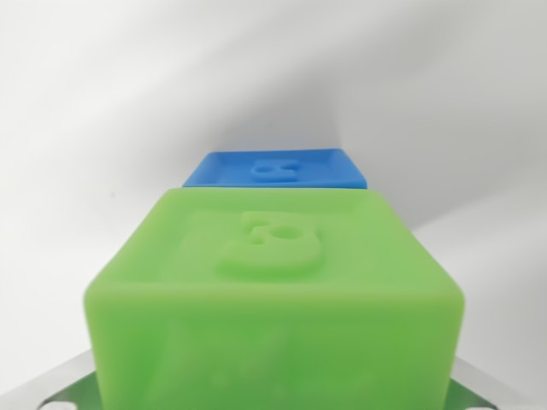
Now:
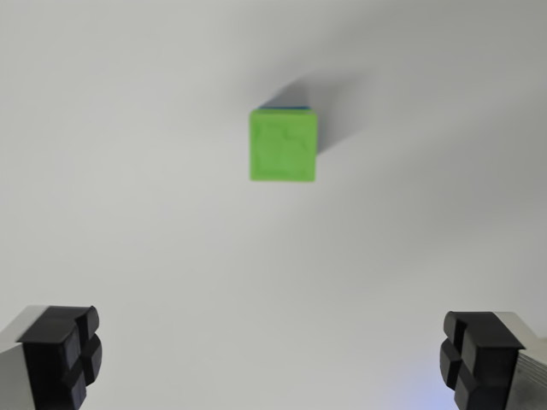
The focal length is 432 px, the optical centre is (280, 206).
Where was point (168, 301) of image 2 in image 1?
out of view
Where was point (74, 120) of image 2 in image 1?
out of view
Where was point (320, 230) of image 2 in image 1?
out of view
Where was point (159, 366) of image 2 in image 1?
out of view
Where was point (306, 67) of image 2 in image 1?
[334, 48]
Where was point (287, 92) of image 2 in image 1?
[283, 115]
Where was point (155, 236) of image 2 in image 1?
out of view
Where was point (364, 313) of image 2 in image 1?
out of view
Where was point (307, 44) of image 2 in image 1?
out of view
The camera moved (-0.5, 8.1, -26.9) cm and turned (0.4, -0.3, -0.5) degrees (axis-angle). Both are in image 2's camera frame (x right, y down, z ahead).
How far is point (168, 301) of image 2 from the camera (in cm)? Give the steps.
In image 1: out of view, so can't triangulate
Depth: about 50.7 cm
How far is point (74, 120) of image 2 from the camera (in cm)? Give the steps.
In image 1: out of view, so can't triangulate
Depth: about 44.5 cm
